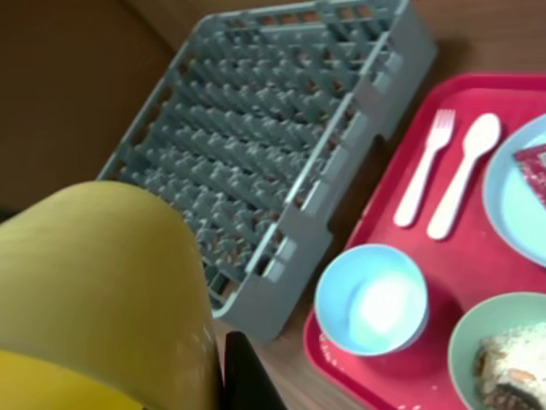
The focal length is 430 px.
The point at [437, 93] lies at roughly 57.6 cm from the camera.
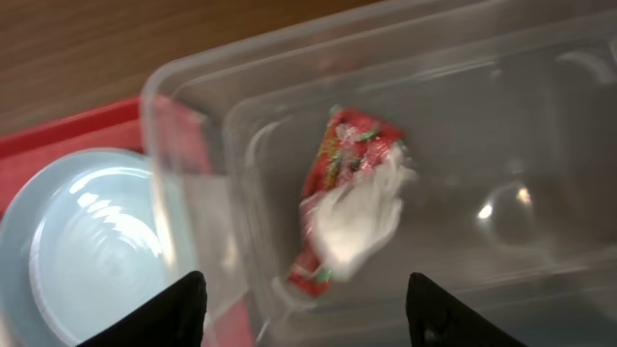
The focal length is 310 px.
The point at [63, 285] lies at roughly 25.7 cm from the camera.
